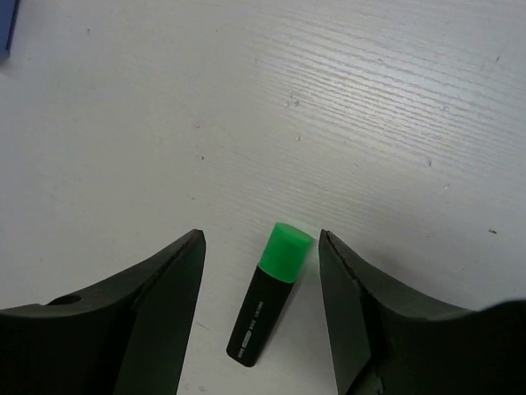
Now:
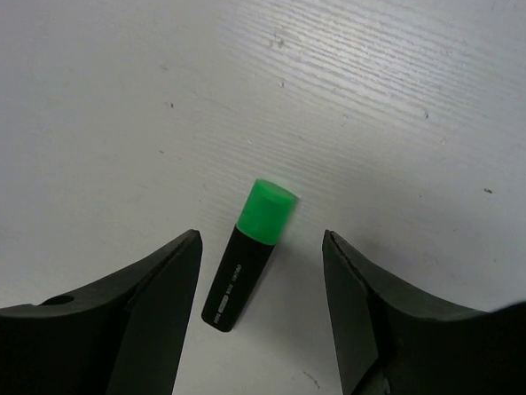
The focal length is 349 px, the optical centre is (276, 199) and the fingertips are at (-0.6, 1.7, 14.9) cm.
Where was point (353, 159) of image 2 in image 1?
[364, 203]
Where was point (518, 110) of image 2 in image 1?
[514, 157]
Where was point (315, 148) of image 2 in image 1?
[329, 194]
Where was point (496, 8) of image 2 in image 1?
[485, 69]
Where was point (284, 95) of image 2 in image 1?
[300, 147]
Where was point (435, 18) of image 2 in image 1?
[431, 78]
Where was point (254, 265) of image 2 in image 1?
[275, 302]
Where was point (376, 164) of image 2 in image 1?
[385, 207]
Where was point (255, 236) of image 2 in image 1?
[276, 275]
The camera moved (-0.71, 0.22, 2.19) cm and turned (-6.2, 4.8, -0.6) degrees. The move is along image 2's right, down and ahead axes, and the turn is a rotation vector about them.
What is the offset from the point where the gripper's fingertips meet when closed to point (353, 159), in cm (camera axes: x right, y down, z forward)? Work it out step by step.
Same point in image 1: (364, 203)
Lens distortion: small
Without the rotation = (364, 203) rotated by (6.2, -4.8, 0.6) degrees = (334, 166)
Parallax in x = 334 - 353 = -19 px
Pixels from centre = 334 - 276 = 58 px
Depth = (focal length · move right - pixels from centre · move ahead) / parallax = (349 · (-0.71) - 58 · 2.19) / (-19) = (-247.79 - 127.02) / (-19) = -374.81 / (-19) = 19.7 cm
Right of the camera = (x - centre x) · depth / focal length = (353 - 276) · 19.7 / 349 = 4.3 cm
Down from the camera = (y - centre y) · depth / focal length = (159 - 199) · 19.7 / 349 = -2.3 cm
Offset = (right, down, depth) - fingertips = (4.3, -2.3, 19.7) - (-0.6, 1.7, 14.9) = (4.9, -4.0, 4.8) cm
Between the fingers? no
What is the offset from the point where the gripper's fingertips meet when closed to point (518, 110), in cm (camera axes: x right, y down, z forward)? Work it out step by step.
Same point in image 1: (514, 157)
Lens distortion: small
Without the rotation = (514, 157) rotated by (6.2, -4.8, 0.6) degrees = (478, 124)
Parallax in x = 478 - 518 = -40 px
Pixels from centre = 478 - 276 = 202 px
Depth = (focal length · move right - pixels from centre · move ahead) / parallax = (349 · (-0.71) - 202 · 2.19) / (-40) = (-247.79 - 442.38) / (-40) = -690.17 / (-40) = 17.3 cm
Right of the camera ≈ 12.2 cm
Down from the camera ≈ -4.5 cm
Offset = (right, down, depth) - fingertips = (12.2, -4.5, 17.3) - (-0.6, 1.7, 14.9) = (12.8, -6.2, 2.4) cm
Between the fingers? no
